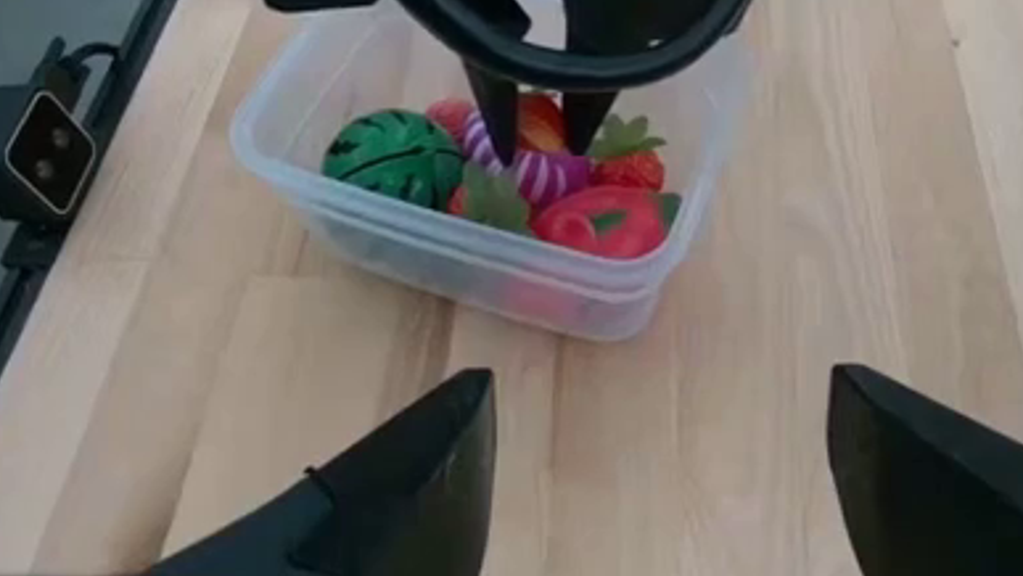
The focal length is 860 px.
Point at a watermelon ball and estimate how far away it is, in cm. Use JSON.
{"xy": [395, 157], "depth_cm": 32.5}
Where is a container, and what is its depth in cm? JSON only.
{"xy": [366, 64], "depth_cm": 35.7}
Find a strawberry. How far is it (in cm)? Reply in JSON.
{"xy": [622, 149], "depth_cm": 36.5}
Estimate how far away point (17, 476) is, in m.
0.318
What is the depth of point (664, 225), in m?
0.328
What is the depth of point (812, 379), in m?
0.335
